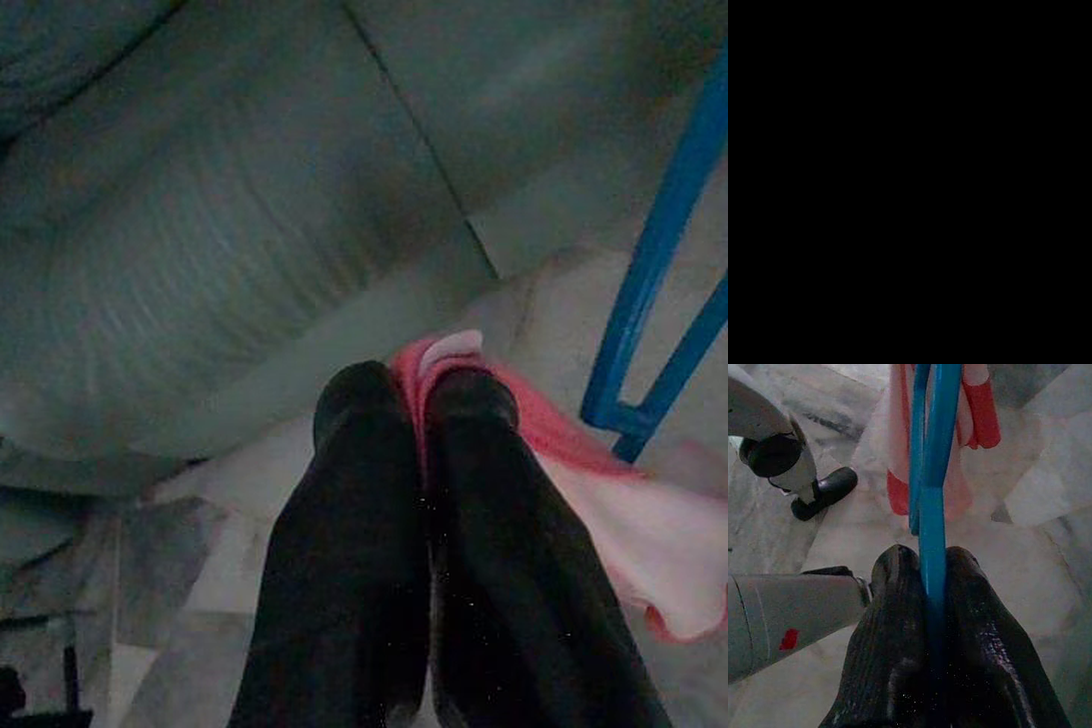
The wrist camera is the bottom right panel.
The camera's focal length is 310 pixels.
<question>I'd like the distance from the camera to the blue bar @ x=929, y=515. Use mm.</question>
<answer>approx. 82 mm</answer>
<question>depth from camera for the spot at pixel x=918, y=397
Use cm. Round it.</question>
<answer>approx. 15 cm</answer>
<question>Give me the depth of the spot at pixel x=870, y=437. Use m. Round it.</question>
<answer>approx. 0.77 m</answer>
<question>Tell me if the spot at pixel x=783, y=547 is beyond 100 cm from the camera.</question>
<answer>no</answer>
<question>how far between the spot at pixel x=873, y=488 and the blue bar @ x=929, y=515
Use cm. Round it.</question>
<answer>approx. 68 cm</answer>
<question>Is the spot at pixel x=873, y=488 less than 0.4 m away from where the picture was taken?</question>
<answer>no</answer>
